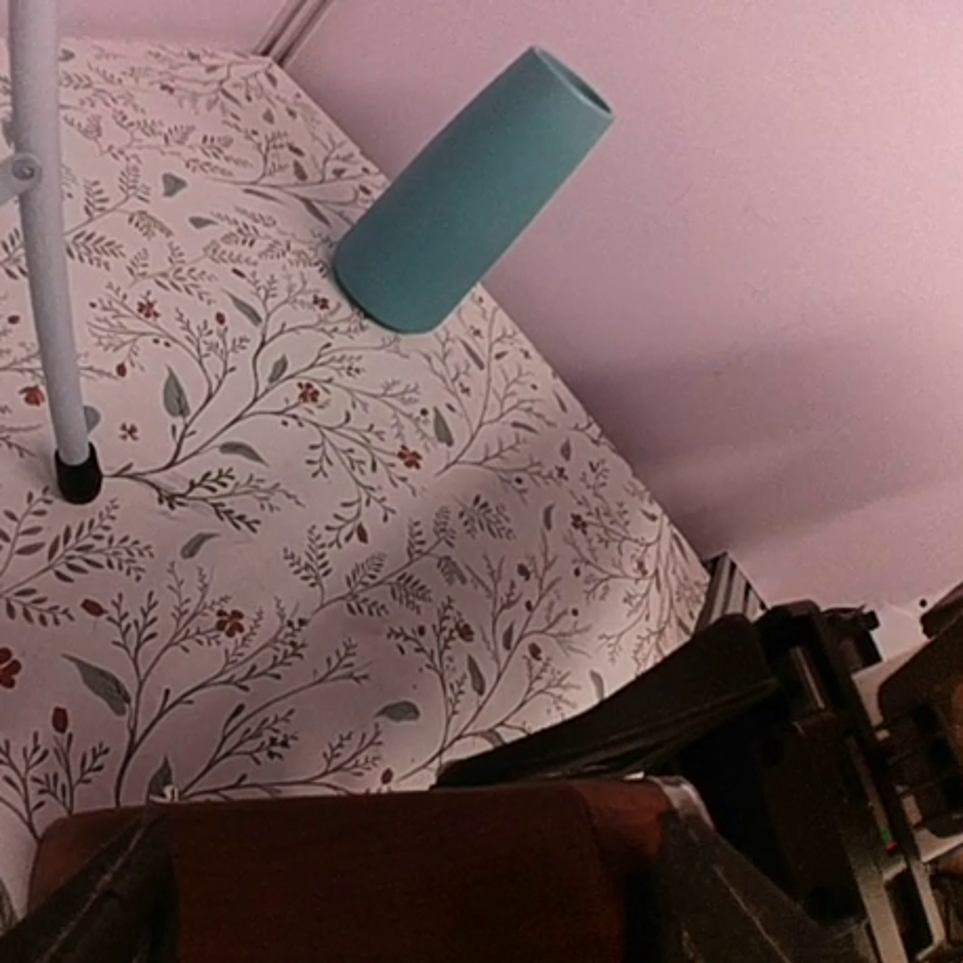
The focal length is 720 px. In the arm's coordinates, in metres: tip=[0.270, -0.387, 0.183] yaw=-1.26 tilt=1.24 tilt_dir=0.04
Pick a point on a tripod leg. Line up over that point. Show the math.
Tripod leg: at (47, 219)
Where the gripper would land: (391, 863)
Offset right in the image ≈ -0.095 m
Offset up in the image ≈ 0.155 m
Image right, in the arm's axes = (cos(yaw), sin(yaw)) = (cos(-1.26), sin(-1.26)) = (0.306, -0.952)
Image up, in the arm's axes = (-sin(yaw), cos(yaw)) = (0.952, 0.306)
Move = offset right · image right + offset up · image up = -0.095 · (0.306, -0.952) + 0.155 · (0.952, 0.306) = (0.118, 0.138) m
Target = tip + move = (0.270, -0.387) + (0.118, 0.138) = (0.388, -0.249) m
Distance to move = √(0.118² + 0.138²) = 0.182 m
Lined up already (within 0.02 m)? 0.182 ≥ 0.02, so no
